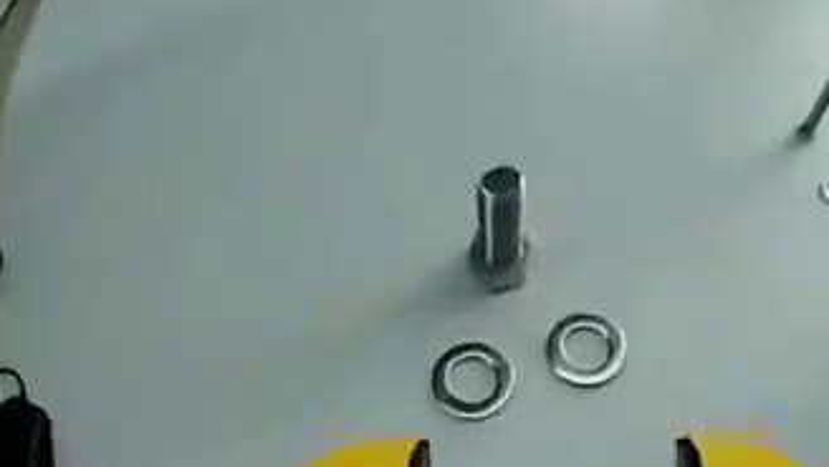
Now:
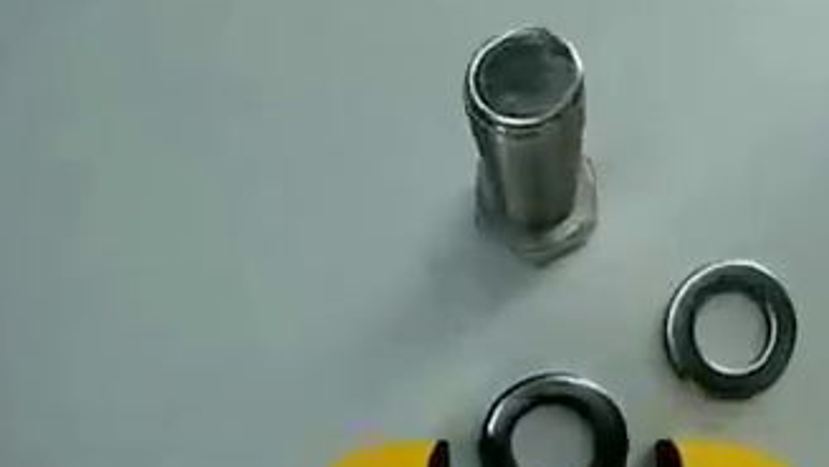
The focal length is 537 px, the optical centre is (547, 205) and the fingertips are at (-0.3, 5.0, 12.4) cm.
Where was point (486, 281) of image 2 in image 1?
[454, 296]
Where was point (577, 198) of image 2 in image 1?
[517, 257]
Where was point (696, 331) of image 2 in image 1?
[566, 348]
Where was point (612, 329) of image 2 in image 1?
[521, 337]
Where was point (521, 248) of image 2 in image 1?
[485, 278]
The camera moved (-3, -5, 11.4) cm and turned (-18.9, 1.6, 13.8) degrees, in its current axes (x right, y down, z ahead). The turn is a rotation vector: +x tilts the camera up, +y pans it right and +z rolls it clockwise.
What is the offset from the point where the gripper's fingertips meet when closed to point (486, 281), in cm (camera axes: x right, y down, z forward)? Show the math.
In image 1: (454, 296)
Lens distortion: small
Corrected for the turn = (454, 296) rotated by (18.9, -1.6, -13.8) degrees = (442, 140)
Parallax in y = 140 - 281 = -141 px
Pixels from centre = 140 - 205 = -65 px
Depth = (focal length · move down - pixels from centre · move ahead) / parallax = (537 · (-5) - (-65) · 11.4) / (-141) = (-2685 - (-741)) / (-141) = -1944 / (-141) = 13.8 cm
Right of the camera = (x - centre x) · depth / focal length = (486 - 547) · 13.8 / 537 = -1.6 cm
Down from the camera = (y - centre y) · depth / focal length = (281 - 205) · 13.8 / 537 = 2.0 cm
Offset = (right, down, depth) - fingertips = (-1.6, 2.0, 13.8) - (-0.3, 5.0, 12.4) = (-1.3, -3.0, 1.4) cm
Would the fingertips close on that exact spot? no
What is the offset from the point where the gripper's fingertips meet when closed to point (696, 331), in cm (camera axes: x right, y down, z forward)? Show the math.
In image 1: (566, 348)
Lens distortion: small
Corrected for the turn = (566, 348) rotated by (18.9, -1.6, -13.8) degrees = (562, 163)
Parallax in y = 163 - 331 = -168 px
Pixels from centre = 163 - 205 = -42 px
Depth = (focal length · move down - pixels from centre · move ahead) / parallax = (537 · (-5) - (-42) · 11.4) / (-168) = (-2685 - (-478.8)) / (-168) = -2206.2 / (-168) = 13.1 cm
Right of the camera ≈ 3.8 cm
Down from the camera ≈ 3.2 cm
Offset = (right, down, depth) - fingertips = (3.8, 3.2, 13.1) - (-0.3, 5.0, 12.4) = (4.1, -1.8, 0.7) cm
Would the fingertips close on that exact spot? maybe
